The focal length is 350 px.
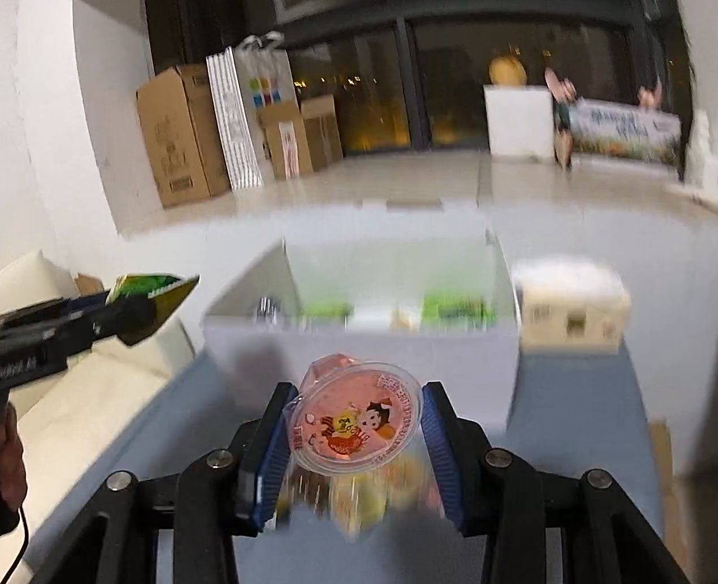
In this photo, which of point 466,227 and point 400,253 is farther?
point 466,227

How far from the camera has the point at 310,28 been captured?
0.857m

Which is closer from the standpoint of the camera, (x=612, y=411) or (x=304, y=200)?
(x=612, y=411)

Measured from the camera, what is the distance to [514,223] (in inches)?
18.42

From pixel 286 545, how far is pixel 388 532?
0.269 feet

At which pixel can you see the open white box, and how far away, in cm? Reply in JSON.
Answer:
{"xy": [363, 347], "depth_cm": 26.6}

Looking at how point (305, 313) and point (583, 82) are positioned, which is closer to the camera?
point (305, 313)

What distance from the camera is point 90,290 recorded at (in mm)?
1040

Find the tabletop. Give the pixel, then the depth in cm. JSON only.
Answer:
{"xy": [579, 398], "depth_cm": 29.3}

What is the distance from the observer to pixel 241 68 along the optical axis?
0.747 metres

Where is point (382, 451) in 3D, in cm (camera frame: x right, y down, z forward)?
(0.8, 5.2, 10.5)

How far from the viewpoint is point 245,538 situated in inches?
8.78

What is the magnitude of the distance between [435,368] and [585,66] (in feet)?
3.297

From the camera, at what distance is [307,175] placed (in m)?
0.873

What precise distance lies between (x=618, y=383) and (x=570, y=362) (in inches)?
2.57

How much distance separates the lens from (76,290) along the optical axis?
1.094 metres

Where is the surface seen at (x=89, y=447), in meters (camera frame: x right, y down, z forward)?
(-0.674, 0.383, 0.613)

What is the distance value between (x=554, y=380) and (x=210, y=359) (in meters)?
0.438

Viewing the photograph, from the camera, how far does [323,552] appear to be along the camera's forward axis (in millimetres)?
210
